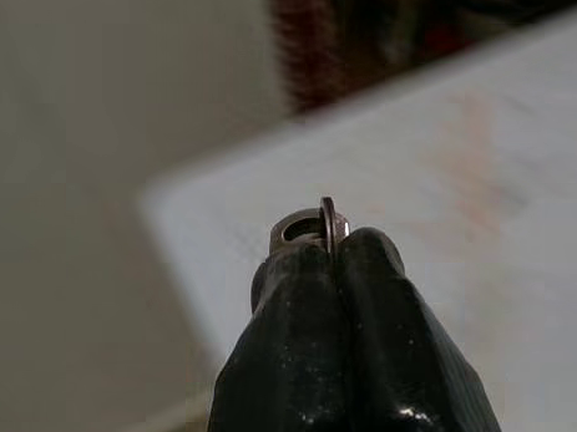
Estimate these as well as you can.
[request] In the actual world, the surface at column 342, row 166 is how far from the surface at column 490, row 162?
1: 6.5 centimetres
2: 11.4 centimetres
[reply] 1
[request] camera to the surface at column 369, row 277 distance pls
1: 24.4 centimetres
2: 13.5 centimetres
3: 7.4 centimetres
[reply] 3
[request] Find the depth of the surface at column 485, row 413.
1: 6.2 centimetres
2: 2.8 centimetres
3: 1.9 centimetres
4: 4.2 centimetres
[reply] 1
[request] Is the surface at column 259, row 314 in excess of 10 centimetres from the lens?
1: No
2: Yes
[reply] 1
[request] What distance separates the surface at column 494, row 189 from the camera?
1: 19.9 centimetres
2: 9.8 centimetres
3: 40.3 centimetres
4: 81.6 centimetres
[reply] 1
